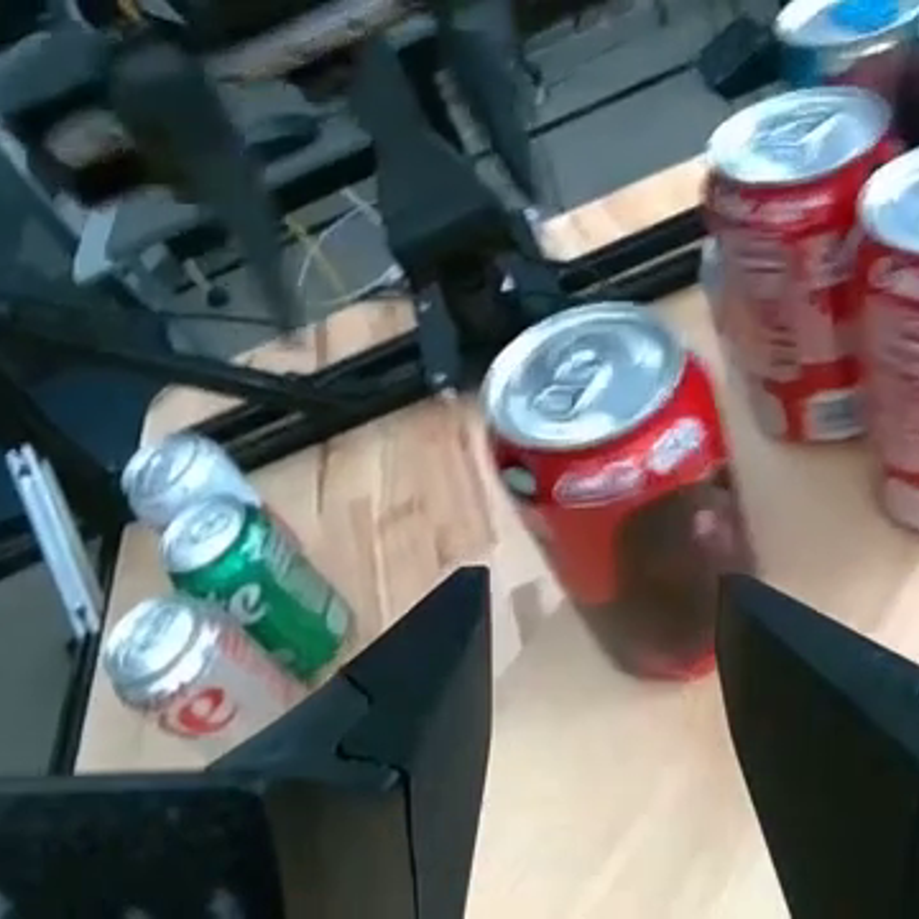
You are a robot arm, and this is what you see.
**Question:** Tell me: is the green can @ column 233, row 560 closer to or farther from the camera than the red Coca-Cola can @ column 596, row 391?
**Answer:** farther

**Question:** Is the gripper located left or right of the green can @ column 233, row 560 in the camera view?
**Answer:** right

**Question:** The red Coca-Cola can @ column 596, row 391 stays put; if you carried the green can @ column 233, row 560 there, would you move it right or left across the image?
**Answer:** right

**Question:** To bring the green can @ column 233, row 560 over to the red Coca-Cola can @ column 596, row 391, does the robot need to move it down or up in the image?
**Answer:** up

